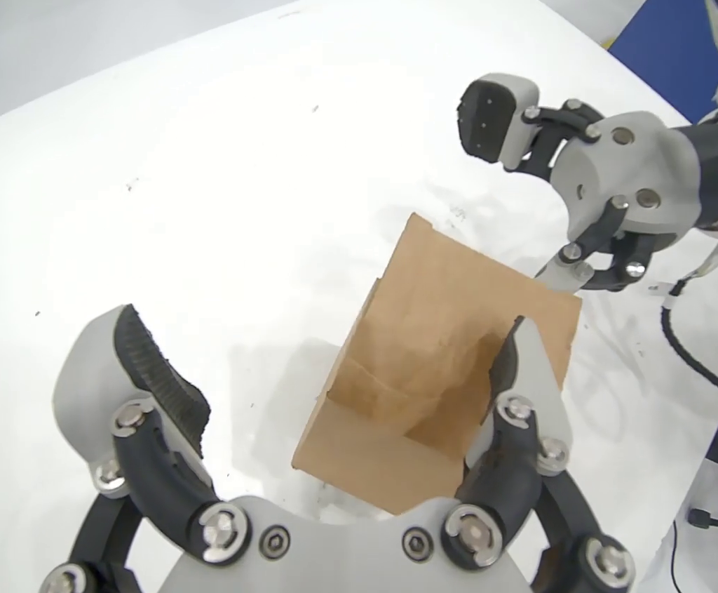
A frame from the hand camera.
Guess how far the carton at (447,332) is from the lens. 12.4 cm.
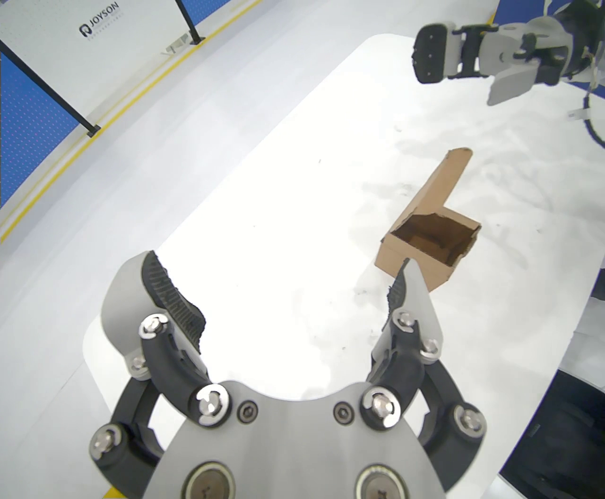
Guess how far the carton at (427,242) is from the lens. 32.3 cm.
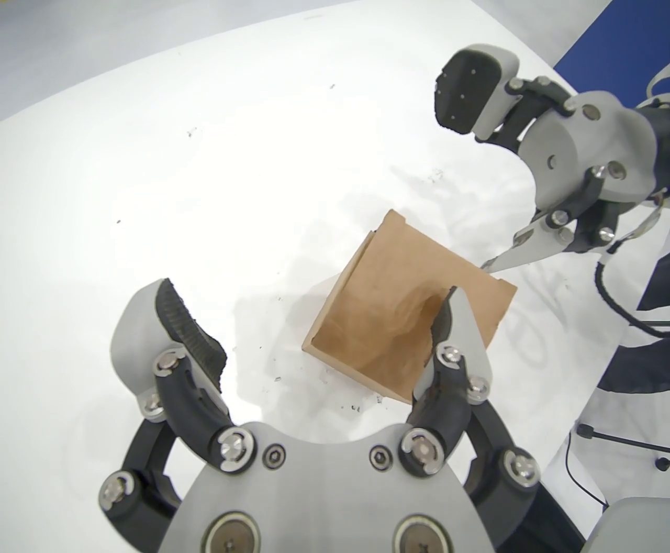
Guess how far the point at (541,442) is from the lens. 21.3 cm.
